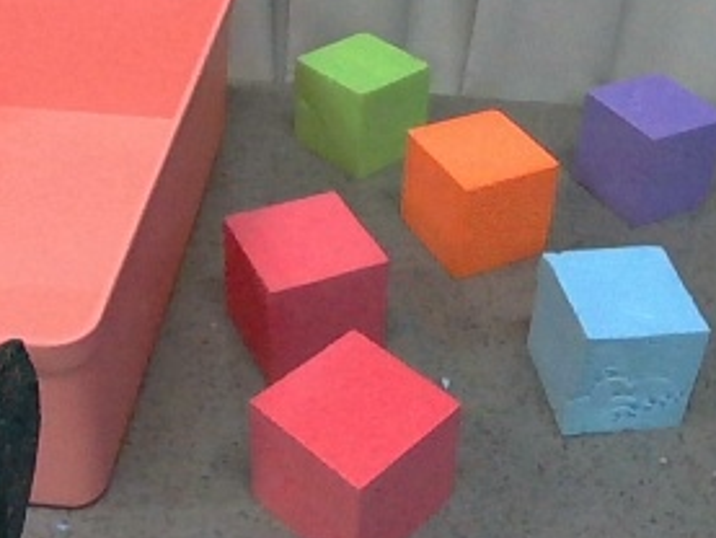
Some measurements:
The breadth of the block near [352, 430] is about 0.079 metres.
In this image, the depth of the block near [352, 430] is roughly 0.388 metres.
